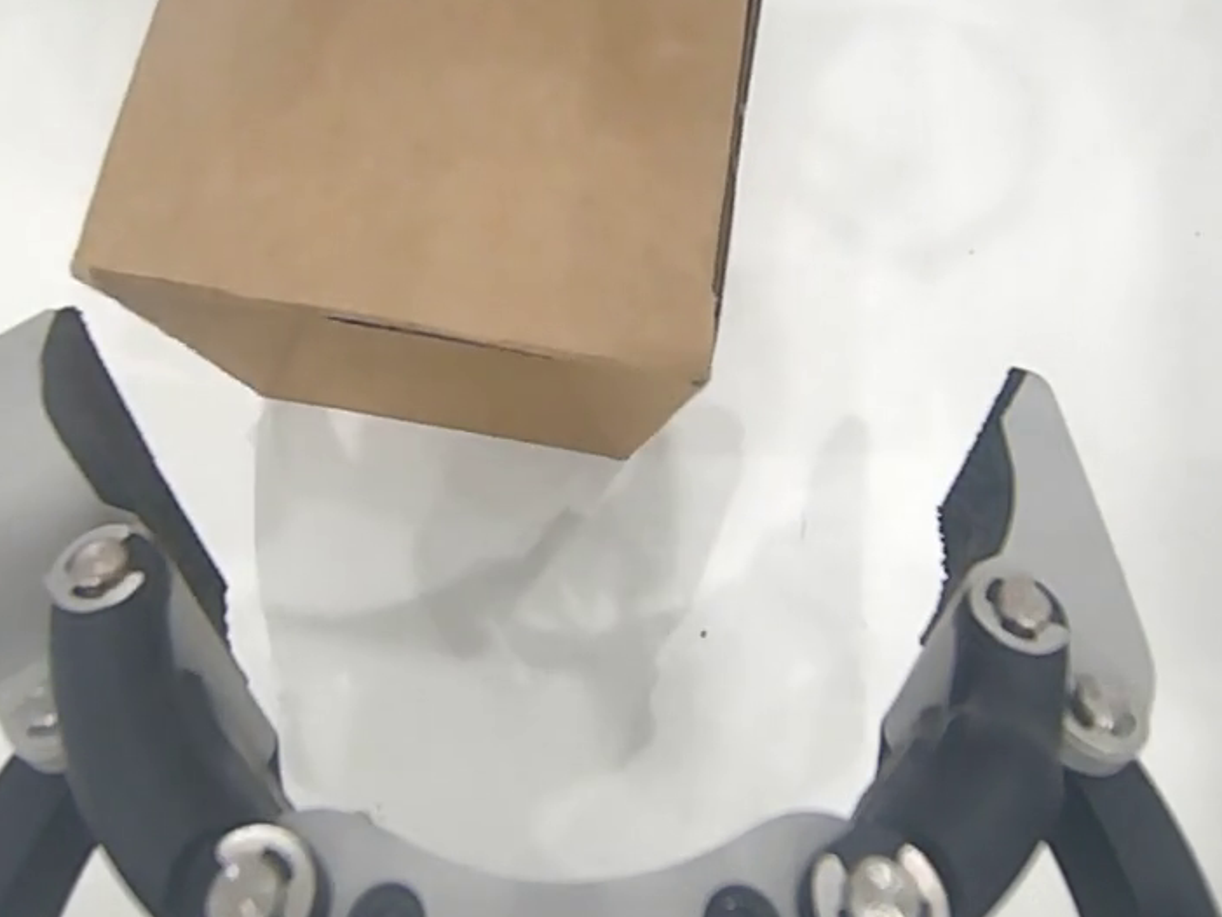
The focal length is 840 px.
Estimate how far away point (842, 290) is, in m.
0.197
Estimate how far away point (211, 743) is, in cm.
7.1
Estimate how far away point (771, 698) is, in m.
0.171
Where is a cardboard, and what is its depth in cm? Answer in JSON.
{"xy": [420, 161], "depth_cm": 11.0}
